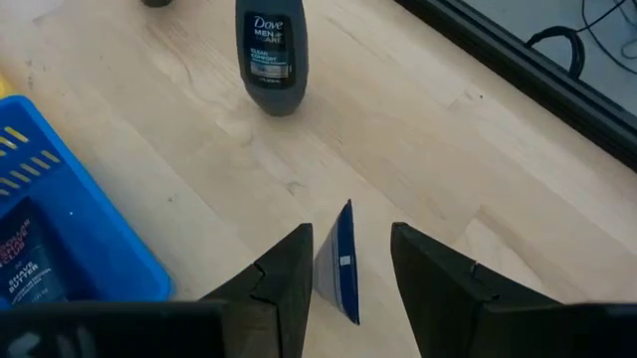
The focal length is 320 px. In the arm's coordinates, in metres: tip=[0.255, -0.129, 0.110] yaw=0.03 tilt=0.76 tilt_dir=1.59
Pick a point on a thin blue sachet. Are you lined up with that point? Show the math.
Thin blue sachet: at (339, 257)
Spot straight below the gripper: (346, 244)
Error right in the picture ≈ -0.003 m
Error up in the picture ≈ -0.005 m
Picture right, in the arm's axes = (cos(yaw), sin(yaw)) = (cos(0.03), sin(0.03)) = (1.000, 0.030)
Picture up, in the arm's axes = (-sin(yaw), cos(yaw)) = (-0.030, 1.000)
Move = error right × picture right + error up × picture up = -0.003 × (1.000, 0.030) + (-0.005) × (-0.030, 1.000) = (-0.003, -0.005) m
Goal = tip + move = (0.255, -0.129) + (-0.003, -0.005) = (0.252, -0.134) m
Length of the move = √((-0.003)² + (-0.005)²) = 0.006 m
Lined up (within 0.02 m)? 0.006 < 0.02, so yes
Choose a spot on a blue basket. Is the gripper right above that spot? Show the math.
Blue basket: at (45, 175)
Spot straight below the gripper: (346, 244)
Error right in the picture ≈ -0.201 m
Error up in the picture ≈ 0.063 m
Picture right, in the arm's axes = (cos(yaw), sin(yaw)) = (cos(0.03), sin(0.03)) = (1.000, 0.030)
Picture up, in the arm's axes = (-sin(yaw), cos(yaw)) = (-0.030, 1.000)
Move = error right × picture right + error up × picture up = -0.201 × (1.000, 0.030) + 0.063 × (-0.030, 1.000) = (-0.203, 0.057) m
Goal = tip + move = (0.255, -0.129) + (-0.203, 0.057) = (0.052, -0.072) m
Length of the move = √((-0.203)² + 0.057²) = 0.211 m
Lined up (within 0.02 m)? 0.211 ≥ 0.02, so no
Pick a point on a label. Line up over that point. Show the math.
Label: at (269, 41)
Spot straight below the gripper: (346, 244)
Error right in the picture ≈ -0.040 m
Error up in the picture ≈ 0.119 m
Picture right, in the arm's axes = (cos(yaw), sin(yaw)) = (cos(0.03), sin(0.03)) = (1.000, 0.030)
Picture up, in the arm's axes = (-sin(yaw), cos(yaw)) = (-0.030, 1.000)
Move = error right × picture right + error up × picture up = -0.040 × (1.000, 0.030) + 0.119 × (-0.030, 1.000) = (-0.044, 0.118) m
Goal = tip + move = (0.255, -0.129) + (-0.044, 0.118) = (0.211, -0.011) m
Length of the move = √((-0.044)² + 0.118²) = 0.126 m
Lined up already (within 0.02 m)? 0.126 ≥ 0.02, so no
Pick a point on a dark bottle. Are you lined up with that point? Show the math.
Dark bottle: at (271, 19)
Spot straight below the gripper: (346, 244)
Error right in the picture ≈ -0.037 m
Error up in the picture ≈ 0.121 m
Picture right, in the arm's axes = (cos(yaw), sin(yaw)) = (cos(0.03), sin(0.03)) = (1.000, 0.030)
Picture up, in the arm's axes = (-sin(yaw), cos(yaw)) = (-0.030, 1.000)
Move = error right × picture right + error up × picture up = -0.037 × (1.000, 0.030) + 0.121 × (-0.030, 1.000) = (-0.041, 0.120) m
Goal = tip + move = (0.255, -0.129) + (-0.041, 0.120) = (0.214, -0.009) m
Length of the move = √((-0.041)² + 0.120²) = 0.127 m
Lined up (within 0.02 m)? 0.127 ≥ 0.02, so no
